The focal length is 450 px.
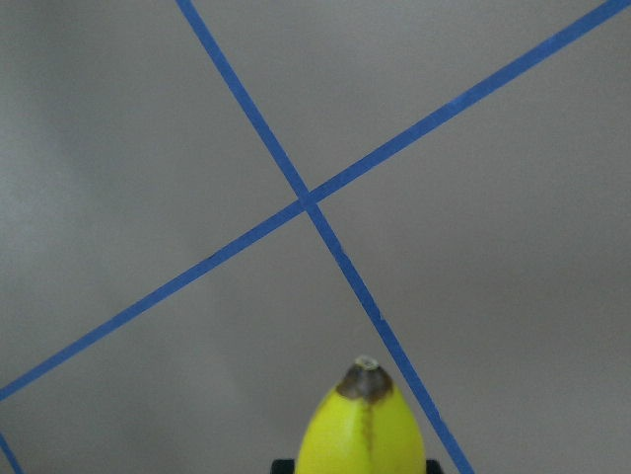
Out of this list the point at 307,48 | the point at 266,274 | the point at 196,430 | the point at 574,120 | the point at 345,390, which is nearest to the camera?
the point at 345,390

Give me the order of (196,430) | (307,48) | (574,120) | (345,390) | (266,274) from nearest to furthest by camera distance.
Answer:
(345,390) → (574,120) → (307,48) → (266,274) → (196,430)

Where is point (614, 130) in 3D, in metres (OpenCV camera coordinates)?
(0.191, -0.067, 0.289)

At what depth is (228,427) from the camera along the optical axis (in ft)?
1.269

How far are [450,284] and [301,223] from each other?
11.8 centimetres

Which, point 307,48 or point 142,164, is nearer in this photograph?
point 307,48

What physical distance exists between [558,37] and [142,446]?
0.462 meters

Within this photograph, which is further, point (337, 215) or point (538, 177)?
point (337, 215)

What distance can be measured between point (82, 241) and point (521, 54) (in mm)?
375

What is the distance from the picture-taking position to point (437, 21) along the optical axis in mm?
306

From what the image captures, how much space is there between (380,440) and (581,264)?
0.812 ft

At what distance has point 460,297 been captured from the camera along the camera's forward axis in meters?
0.325

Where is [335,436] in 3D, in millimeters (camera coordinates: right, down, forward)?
(5, 53, 120)

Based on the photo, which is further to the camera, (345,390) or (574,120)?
(574,120)

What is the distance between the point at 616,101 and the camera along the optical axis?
287mm

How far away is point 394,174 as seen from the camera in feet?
1.070

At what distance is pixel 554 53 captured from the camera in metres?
0.292

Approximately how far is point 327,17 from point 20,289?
0.365 metres

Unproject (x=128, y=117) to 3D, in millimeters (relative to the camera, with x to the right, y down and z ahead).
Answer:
(-153, -97, 372)

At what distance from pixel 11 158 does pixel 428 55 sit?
36.7 centimetres

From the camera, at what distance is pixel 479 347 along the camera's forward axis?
32.6cm

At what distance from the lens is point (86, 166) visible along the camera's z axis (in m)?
0.388

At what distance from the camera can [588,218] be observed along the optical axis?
29.9 cm
